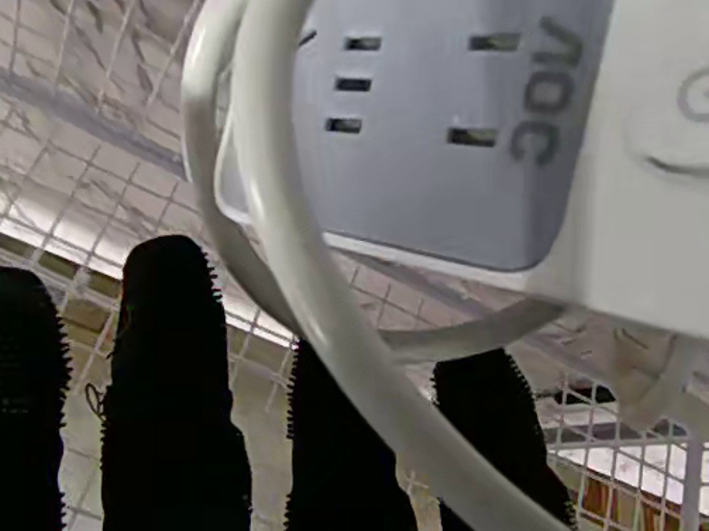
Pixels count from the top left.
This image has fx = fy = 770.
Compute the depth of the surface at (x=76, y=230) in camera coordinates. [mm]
I'd say 406 millimetres.

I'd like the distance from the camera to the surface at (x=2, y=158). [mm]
That's 351 millimetres.

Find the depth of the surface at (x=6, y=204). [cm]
Close to 40.3 centimetres.

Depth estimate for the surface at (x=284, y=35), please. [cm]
Its depth is about 7.7 centimetres.

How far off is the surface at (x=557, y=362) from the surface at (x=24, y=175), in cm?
roughly 26.4 centimetres

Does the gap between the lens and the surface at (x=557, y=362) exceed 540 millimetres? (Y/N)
N

